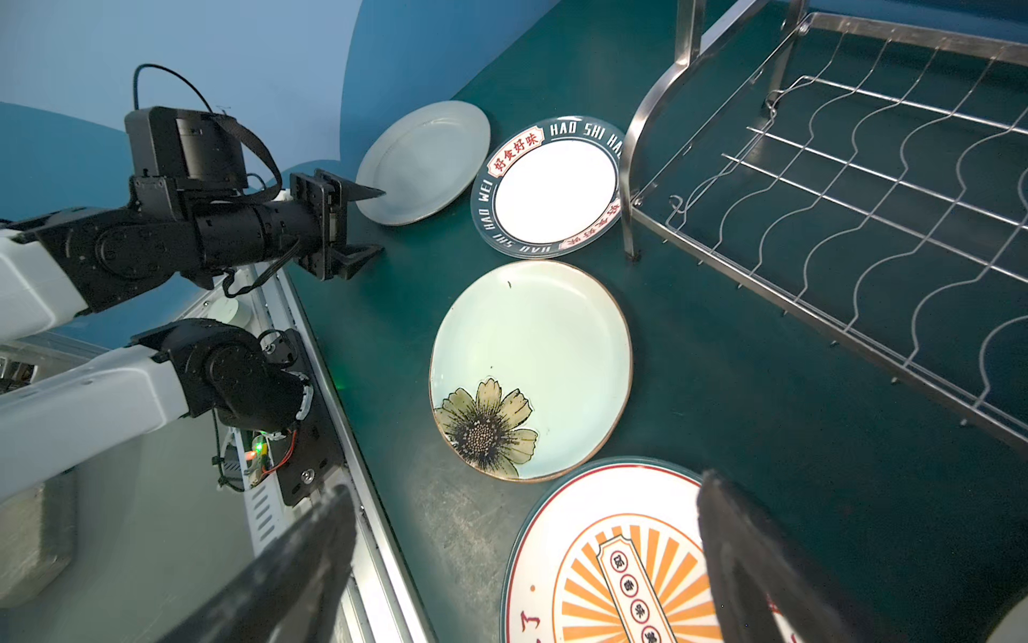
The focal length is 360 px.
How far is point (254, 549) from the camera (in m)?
0.37
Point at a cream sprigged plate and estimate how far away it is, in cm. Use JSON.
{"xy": [530, 378], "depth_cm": 35.3}
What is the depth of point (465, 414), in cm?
35.4
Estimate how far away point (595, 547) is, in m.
0.27
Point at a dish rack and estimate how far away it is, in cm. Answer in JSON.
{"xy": [844, 188], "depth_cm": 32.5}
